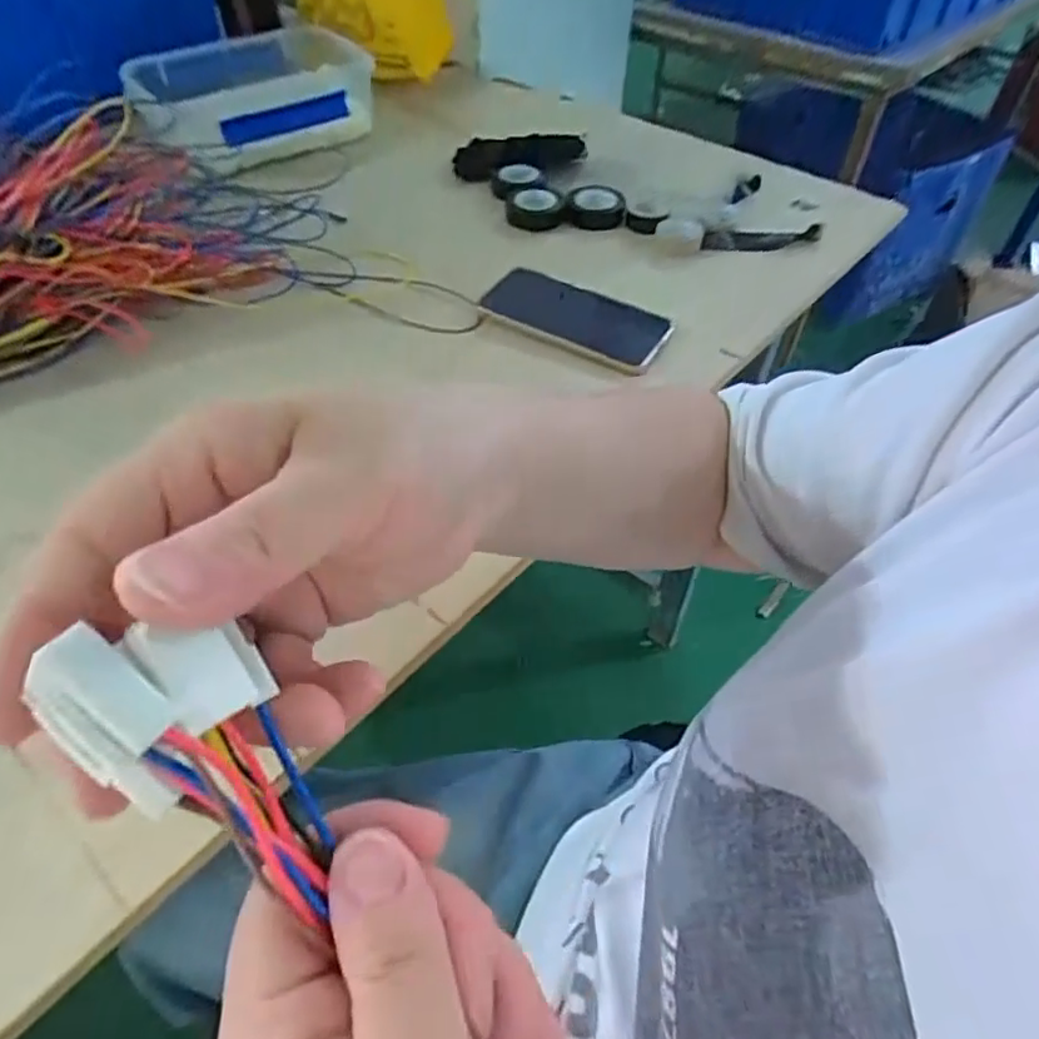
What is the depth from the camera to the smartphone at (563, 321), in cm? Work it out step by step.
Edges: (492, 285), (660, 350)
Actual size across the line of sight ≈ 15.5 cm
Apparent size = √((660 − 492)² + (350 − 285)²) = 180 px
Focal length ≈ 710 px
Distance = focal length × actual size / apparent size = 710 × 15.5 / 180 = 61.1 cm
